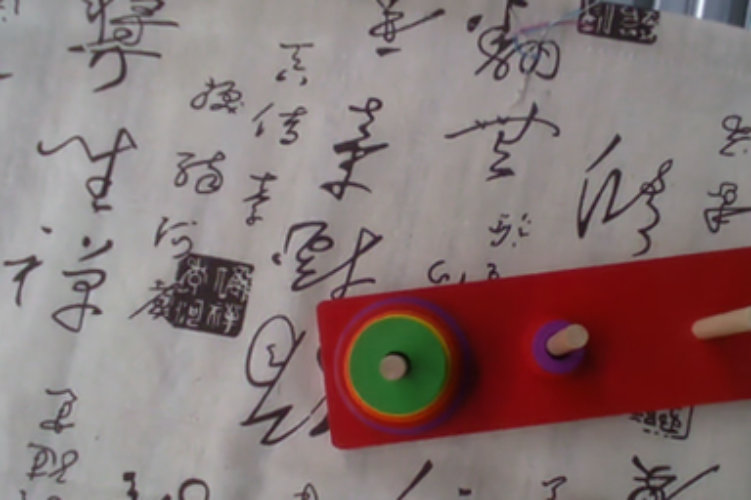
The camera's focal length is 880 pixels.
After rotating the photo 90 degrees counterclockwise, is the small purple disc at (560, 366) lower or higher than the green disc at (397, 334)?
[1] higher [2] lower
[1]
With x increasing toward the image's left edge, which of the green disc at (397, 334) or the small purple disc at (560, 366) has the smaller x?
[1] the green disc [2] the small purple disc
[2]
